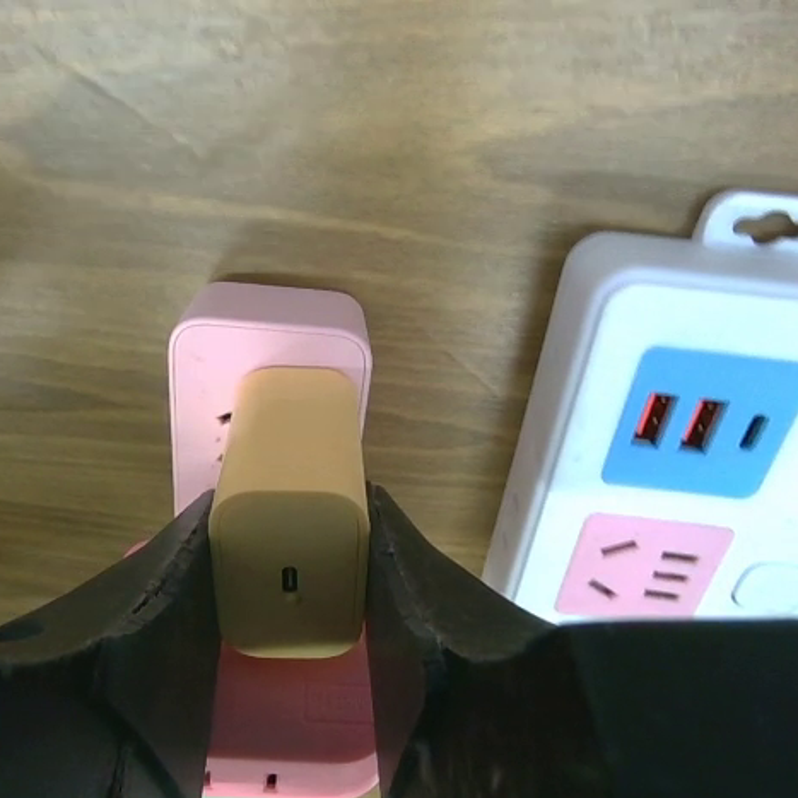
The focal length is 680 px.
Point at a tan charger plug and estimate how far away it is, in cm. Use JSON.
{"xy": [291, 511], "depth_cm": 11.2}
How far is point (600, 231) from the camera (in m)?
0.152
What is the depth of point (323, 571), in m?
0.117
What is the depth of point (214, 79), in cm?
14.4
